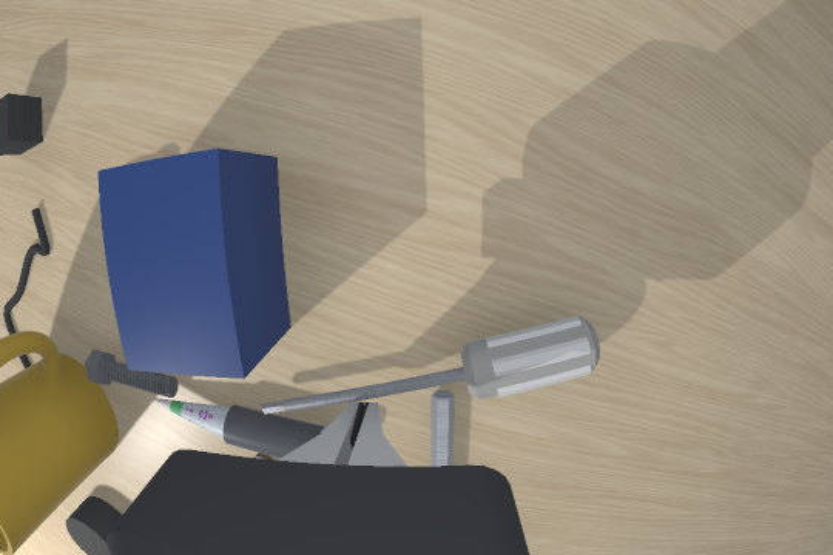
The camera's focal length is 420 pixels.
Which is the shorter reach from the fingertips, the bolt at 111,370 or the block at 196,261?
block

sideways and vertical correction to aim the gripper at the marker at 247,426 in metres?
0.050 left / 0.012 down

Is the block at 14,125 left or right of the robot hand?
left

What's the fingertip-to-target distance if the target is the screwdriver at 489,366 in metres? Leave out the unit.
0.050

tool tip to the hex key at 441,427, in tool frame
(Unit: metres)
0.030 right / 0.013 down / 0.005 forward

